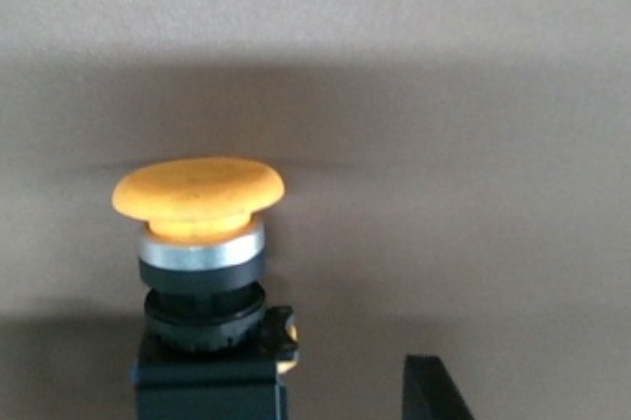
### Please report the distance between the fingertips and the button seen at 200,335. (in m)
0.013 metres

